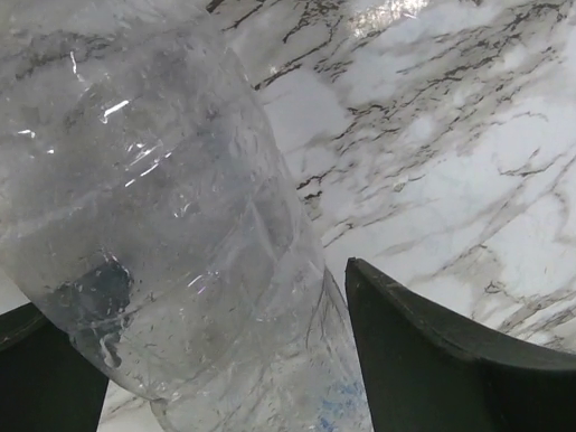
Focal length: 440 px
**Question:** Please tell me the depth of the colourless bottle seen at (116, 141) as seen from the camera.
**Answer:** 110 mm

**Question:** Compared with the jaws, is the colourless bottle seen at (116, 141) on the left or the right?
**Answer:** Left

